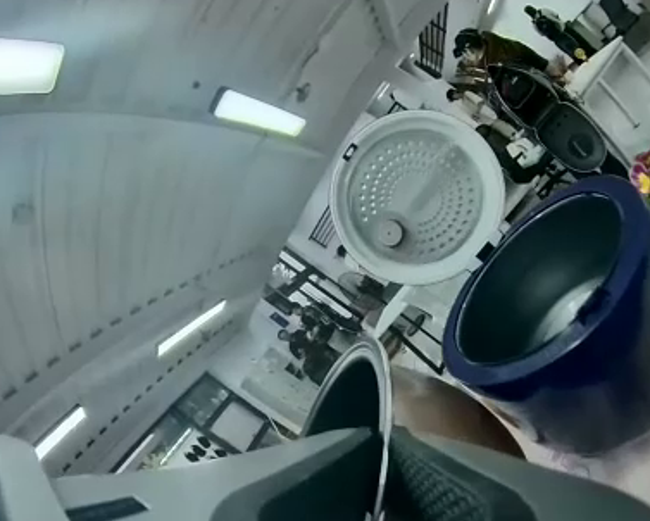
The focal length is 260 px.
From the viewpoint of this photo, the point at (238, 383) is 424 cm away.
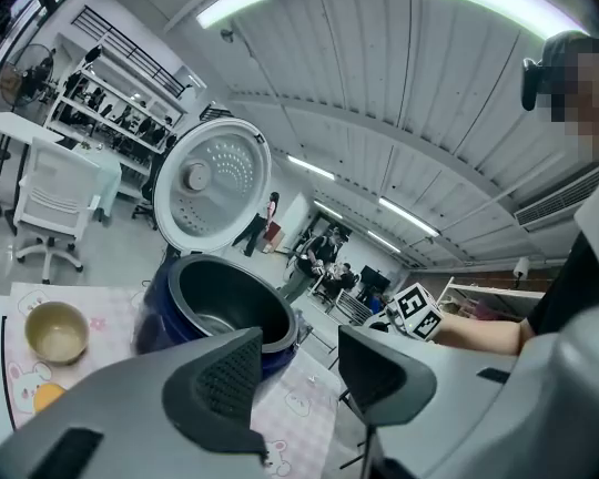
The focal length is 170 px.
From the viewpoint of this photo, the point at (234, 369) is 6 cm away.
